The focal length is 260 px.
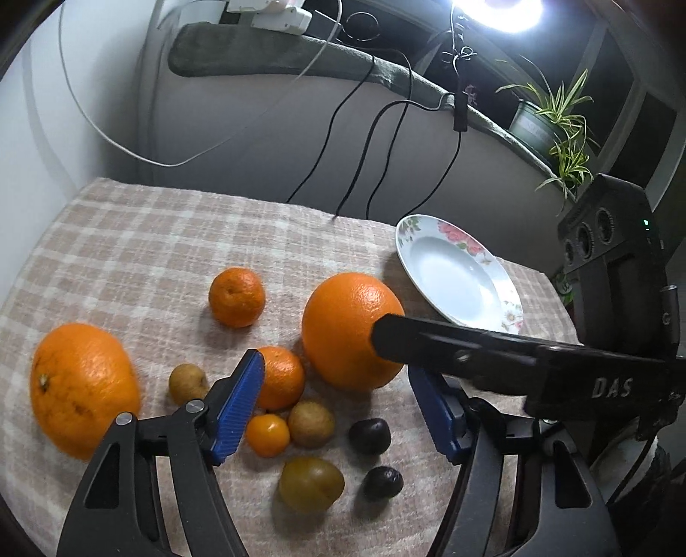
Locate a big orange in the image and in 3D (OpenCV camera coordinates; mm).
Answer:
(350, 330), at (6, 23, 133)

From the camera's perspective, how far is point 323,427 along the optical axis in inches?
4.90

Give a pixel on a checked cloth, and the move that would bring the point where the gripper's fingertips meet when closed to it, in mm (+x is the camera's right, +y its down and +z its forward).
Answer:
(142, 253), offset (-161, -61, 42)

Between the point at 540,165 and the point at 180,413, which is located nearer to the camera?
the point at 180,413

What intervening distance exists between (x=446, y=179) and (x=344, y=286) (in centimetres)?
38.5

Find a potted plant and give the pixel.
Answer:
(553, 124)

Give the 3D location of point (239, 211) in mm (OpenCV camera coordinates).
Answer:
(-98, -73, 241)

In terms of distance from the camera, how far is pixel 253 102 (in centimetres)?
29.0

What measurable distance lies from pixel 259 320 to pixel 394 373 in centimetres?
9.9

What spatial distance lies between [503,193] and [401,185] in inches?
9.33

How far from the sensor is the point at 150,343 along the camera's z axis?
0.135 meters

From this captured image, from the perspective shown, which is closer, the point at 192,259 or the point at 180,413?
the point at 180,413

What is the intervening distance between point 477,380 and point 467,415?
1.3 centimetres

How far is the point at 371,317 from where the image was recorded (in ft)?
0.449

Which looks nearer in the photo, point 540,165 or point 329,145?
point 329,145

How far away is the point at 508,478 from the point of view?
0.141 meters

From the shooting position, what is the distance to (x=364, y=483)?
11.5 cm

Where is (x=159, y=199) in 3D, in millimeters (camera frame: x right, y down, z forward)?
(-184, -89, 216)

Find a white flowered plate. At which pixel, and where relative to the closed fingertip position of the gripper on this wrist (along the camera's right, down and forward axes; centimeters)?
(461, 277), offset (14.8, -4.5, 16.3)

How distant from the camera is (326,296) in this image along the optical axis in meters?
0.146

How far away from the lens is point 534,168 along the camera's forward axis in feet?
1.302
